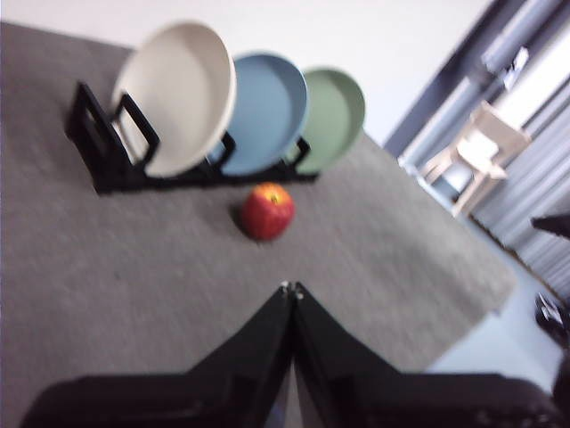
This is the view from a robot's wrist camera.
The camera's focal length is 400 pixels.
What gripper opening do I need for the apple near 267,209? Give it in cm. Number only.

6.5

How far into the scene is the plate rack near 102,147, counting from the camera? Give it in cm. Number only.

48.5

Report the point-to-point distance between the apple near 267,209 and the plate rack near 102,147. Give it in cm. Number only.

21.0

